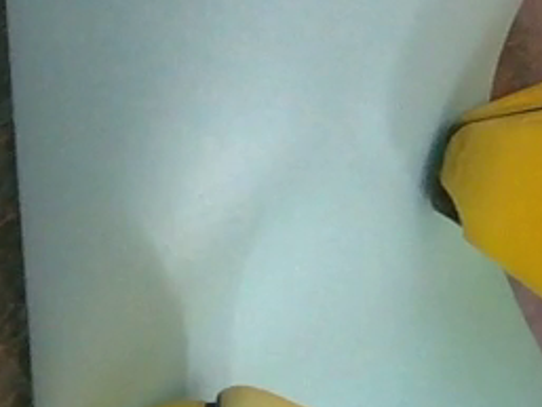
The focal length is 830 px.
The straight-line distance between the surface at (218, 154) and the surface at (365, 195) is three centimetres.
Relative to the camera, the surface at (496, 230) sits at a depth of twelve centimetres.
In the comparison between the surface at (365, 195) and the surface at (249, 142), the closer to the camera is the surface at (249, 142).
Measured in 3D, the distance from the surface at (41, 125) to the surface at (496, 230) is seven centimetres.
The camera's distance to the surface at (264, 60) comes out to nine centimetres.
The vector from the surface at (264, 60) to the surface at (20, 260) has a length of four centimetres.
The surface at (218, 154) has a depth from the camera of nine centimetres.
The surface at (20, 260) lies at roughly seven centimetres from the camera.
